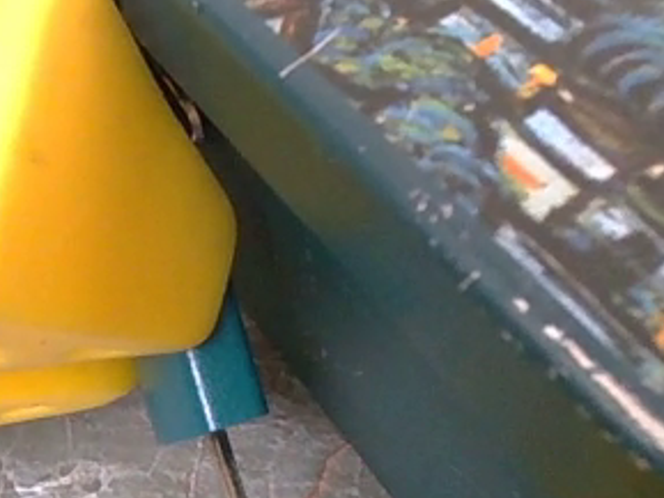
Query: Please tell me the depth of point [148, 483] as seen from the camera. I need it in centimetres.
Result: Somewhere near 12.4 centimetres.
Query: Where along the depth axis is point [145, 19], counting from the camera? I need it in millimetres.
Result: Around 74 millimetres.
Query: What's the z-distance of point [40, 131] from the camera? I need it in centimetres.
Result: I'd estimate 6.3 centimetres.
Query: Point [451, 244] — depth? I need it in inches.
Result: I'd say 2.0 inches.
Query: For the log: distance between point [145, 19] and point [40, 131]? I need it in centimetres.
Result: They're about 1.7 centimetres apart.
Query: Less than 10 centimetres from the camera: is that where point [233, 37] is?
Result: Yes.
